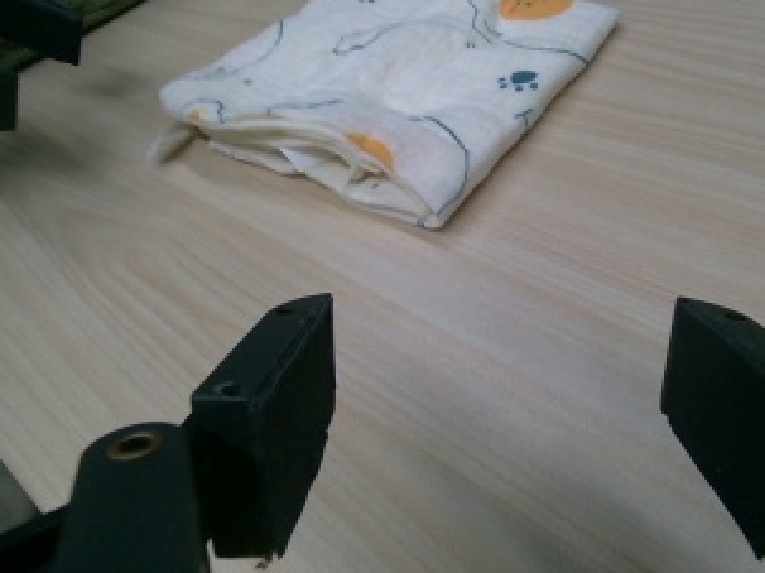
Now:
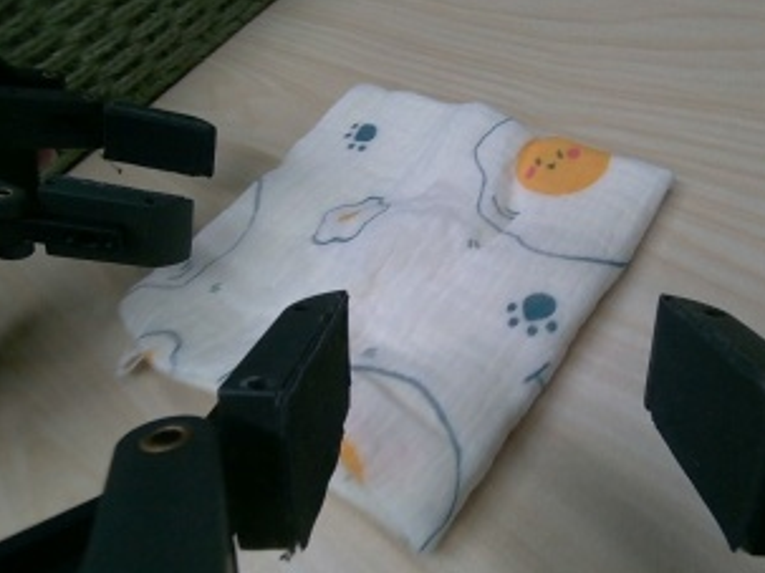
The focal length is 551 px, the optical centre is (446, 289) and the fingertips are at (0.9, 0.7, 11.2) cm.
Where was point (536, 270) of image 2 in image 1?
[519, 57]
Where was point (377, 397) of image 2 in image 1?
[400, 121]
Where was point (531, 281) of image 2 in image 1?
[516, 63]
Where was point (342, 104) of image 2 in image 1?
out of view
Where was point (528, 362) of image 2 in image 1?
[517, 106]
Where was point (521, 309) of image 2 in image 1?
[509, 79]
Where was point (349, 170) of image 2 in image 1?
[362, 13]
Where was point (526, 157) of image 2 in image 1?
[508, 2]
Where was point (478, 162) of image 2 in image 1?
[471, 2]
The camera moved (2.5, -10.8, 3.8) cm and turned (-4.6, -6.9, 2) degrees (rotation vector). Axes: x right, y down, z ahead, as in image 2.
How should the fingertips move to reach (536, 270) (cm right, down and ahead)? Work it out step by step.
Same point in image 1: (519, 57)
Lens distortion: small
Corrected for the turn = (519, 57) rotated by (4.6, 6.9, -2) degrees = (583, -7)
Parallax in y = -7 - 270 = -277 px
Pixels from centre = -7 - 289 = -296 px
Depth = (focal length * move down - pixels from centre * move ahead) / parallax = (551 * (-10.8) - (-296) * 3.8) / (-277) = (-5950.8 - (-1124.8)) / (-277) = -4826 / (-277) = 17.4 cm
Right of the camera = (x - centre x) * depth / focal length = (536 - 446) * 17.4 / 551 = 2.8 cm
Down from the camera = (y - centre y) * depth / focal length = (270 - 289) * 17.4 / 551 = -0.6 cm
From the fingertips = (right, down, depth) - fingertips = (2.8, -0.6, 17.4) - (0.9, 0.7, 11.2) = (1.9, -1.3, 6.2) cm
Between the fingers? no
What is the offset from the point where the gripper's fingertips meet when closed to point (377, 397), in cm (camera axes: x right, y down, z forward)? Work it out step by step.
Same point in image 1: (400, 121)
Lens distortion: small
Corrected for the turn = (400, 121) rotated by (4.6, 6.9, -2) degrees = (459, 73)
Parallax in y = 73 - 397 = -324 px
Pixels from centre = 73 - 289 = -216 px
Depth = (focal length * move down - pixels from centre * move ahead) / parallax = (551 * (-10.8) - (-216) * 3.8) / (-324) = (-5950.8 - (-820.8)) / (-324) = -5130 / (-324) = 15.8 cm
Right of the camera = (x - centre x) * depth / focal length = (377 - 446) * 15.8 / 551 = -2.0 cm
Down from the camera = (y - centre y) * depth / focal length = (397 - 289) * 15.8 / 551 = 3.1 cm
From the fingertips = (right, down, depth) - fingertips = (-2.0, 3.1, 15.8) - (0.9, 0.7, 11.2) = (-2.9, 2.4, 4.6) cm
Between the fingers? no
